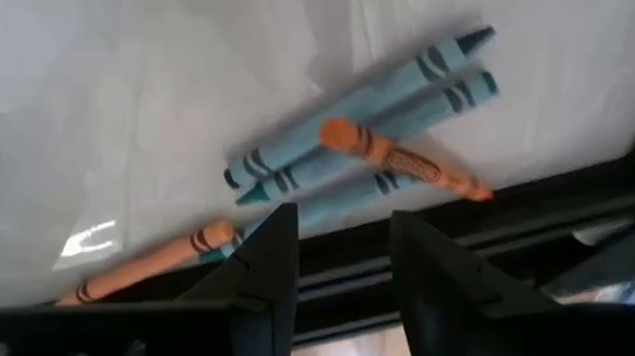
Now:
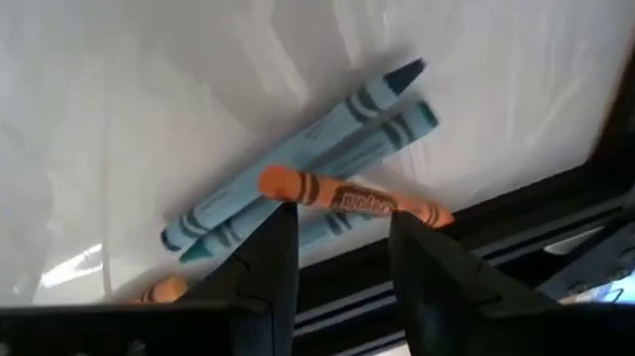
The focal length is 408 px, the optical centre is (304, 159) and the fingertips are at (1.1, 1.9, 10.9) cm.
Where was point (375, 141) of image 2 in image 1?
[436, 103]
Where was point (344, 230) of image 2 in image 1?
[391, 190]
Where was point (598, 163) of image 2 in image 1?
out of view
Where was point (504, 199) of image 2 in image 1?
[542, 182]
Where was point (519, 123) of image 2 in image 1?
[568, 105]
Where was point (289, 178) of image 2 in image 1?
[348, 131]
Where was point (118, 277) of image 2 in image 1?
[174, 215]
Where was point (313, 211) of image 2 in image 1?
[365, 167]
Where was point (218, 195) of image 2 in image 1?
[284, 137]
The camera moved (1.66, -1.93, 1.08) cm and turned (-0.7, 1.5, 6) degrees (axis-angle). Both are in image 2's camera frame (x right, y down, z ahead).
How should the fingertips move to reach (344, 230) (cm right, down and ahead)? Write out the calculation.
Same point in image 1: (391, 190)
Lens distortion: small
With the camera's turn undone = (391, 190) rotated by (0.7, -1.5, -6) degrees = (382, 176)
Parallax in y = 176 - 230 = -54 px
Pixels from centre = 176 - 159 = 17 px
Depth = (focal length * move down - pixels from centre * move ahead) / parallax = (408 * (-1.93) - 17 * 1.08) / (-54) = (-787.44 - 18.36) / (-54) = -805.8 / (-54) = 14.9 cm
Right of the camera = (x - centre x) * depth / focal length = (344 - 304) * 14.9 / 408 = 1.5 cm
Down from the camera = (y - centre y) * depth / focal length = (230 - 159) * 14.9 / 408 = 2.6 cm
From the fingertips = (right, down, depth) - fingertips = (1.5, 2.6, 14.9) - (1.1, 1.9, 10.9) = (0.4, 0.7, 4.0) cm
Between the fingers? no
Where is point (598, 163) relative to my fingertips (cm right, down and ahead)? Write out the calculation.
Same point in image 1: out of view, so can't triangulate
Depth ≈ 16.1 cm
Right of the camera ≈ 11.8 cm
Down from the camera ≈ 0.1 cm
From the fingertips = (right, down, depth) - fingertips = (11.8, 0.1, 16.1) - (1.1, 1.9, 10.9) = (10.7, -1.8, 5.2) cm
Between the fingers? no
